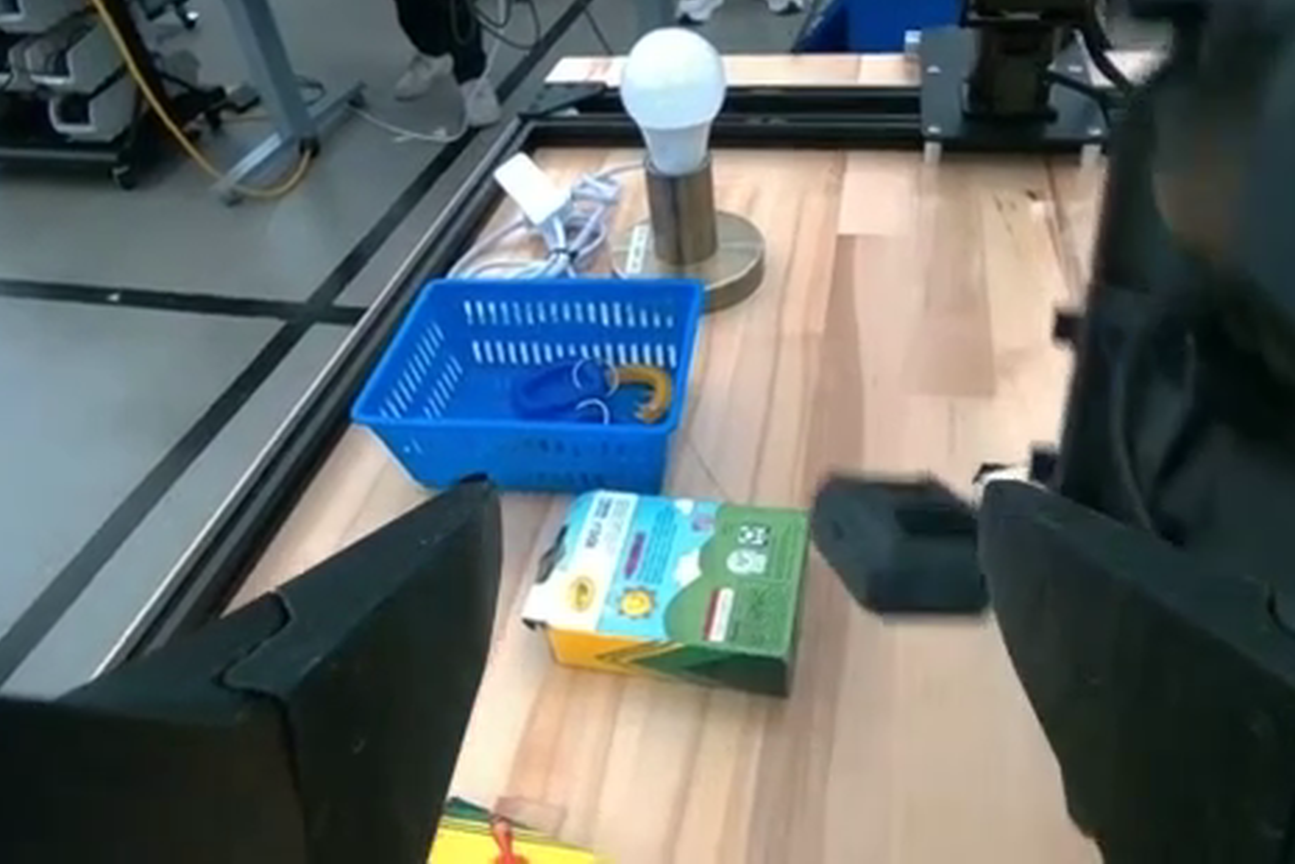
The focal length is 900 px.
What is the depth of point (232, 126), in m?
2.850
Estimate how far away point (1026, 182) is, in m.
0.617
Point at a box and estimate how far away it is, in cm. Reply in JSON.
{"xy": [664, 597], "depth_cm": 35.6}
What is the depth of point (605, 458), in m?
0.408
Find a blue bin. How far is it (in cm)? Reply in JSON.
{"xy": [488, 330], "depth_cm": 50.3}
